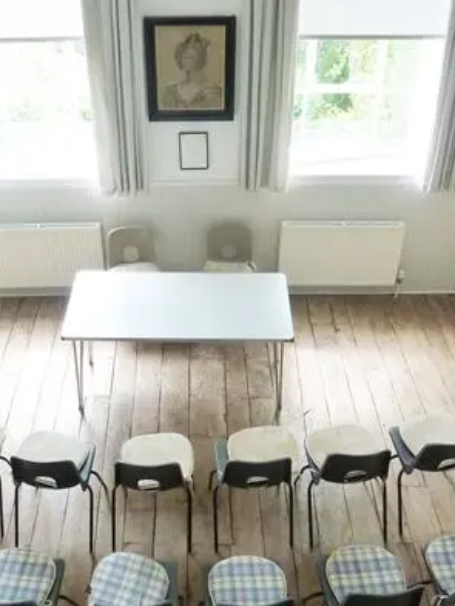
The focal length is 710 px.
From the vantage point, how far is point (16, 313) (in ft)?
20.5

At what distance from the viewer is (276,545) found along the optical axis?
14.6ft

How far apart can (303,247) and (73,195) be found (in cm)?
203

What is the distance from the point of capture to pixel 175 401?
541cm

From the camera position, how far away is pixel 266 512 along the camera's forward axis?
182 inches

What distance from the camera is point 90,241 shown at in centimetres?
609

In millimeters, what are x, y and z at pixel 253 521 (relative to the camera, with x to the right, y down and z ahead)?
(159, 1371, 4571)

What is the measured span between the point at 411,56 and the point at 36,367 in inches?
152

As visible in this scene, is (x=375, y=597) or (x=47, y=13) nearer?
(x=375, y=597)

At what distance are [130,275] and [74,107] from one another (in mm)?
1515

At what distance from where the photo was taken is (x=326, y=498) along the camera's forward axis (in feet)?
15.6

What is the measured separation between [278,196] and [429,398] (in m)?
2.02

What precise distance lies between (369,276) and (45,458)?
337cm

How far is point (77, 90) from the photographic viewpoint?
5585mm

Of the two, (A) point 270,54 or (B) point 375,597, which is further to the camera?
(A) point 270,54

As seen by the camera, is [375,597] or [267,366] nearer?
[375,597]

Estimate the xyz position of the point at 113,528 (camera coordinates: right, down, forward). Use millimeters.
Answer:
(-689, 1350, 4319)

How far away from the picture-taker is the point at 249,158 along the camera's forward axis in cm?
577

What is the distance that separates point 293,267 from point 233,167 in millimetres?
1072

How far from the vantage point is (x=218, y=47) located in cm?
531

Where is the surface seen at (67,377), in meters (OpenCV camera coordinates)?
(-1.27, 0.58, 5.59)
